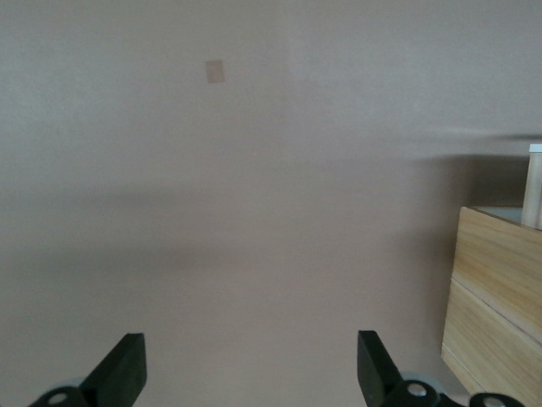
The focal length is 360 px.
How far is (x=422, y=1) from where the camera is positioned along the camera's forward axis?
0.48m

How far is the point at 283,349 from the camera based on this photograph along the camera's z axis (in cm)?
58.2

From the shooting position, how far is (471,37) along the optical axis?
1.598 ft

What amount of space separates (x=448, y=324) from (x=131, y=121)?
1.861ft

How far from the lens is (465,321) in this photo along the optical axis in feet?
1.68

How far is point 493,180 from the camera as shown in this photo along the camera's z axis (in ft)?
1.74

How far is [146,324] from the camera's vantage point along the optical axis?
56.5 centimetres

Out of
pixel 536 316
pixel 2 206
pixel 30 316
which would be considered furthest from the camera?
pixel 30 316

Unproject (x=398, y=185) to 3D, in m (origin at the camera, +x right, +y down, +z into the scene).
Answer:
(0.190, -0.026, 0.529)

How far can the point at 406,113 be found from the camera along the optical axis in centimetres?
50.7

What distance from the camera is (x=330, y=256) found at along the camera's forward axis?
1.802 ft

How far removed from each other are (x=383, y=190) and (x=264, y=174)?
6.97 inches

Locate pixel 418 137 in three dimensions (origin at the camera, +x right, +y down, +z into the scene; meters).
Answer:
(0.213, -0.095, 0.514)

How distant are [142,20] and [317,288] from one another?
1.493ft

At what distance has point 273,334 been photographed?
1.887 feet

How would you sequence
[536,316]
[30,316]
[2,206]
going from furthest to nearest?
1. [30,316]
2. [2,206]
3. [536,316]

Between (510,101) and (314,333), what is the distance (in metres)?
0.45

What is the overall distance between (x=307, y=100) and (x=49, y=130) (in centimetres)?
36.1

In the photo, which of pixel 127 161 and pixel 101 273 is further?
pixel 101 273

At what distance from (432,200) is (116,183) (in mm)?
466

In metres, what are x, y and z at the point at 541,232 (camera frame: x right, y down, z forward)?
(0.302, 0.032, 0.392)

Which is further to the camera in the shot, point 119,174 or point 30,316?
point 30,316

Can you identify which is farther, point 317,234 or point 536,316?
point 317,234
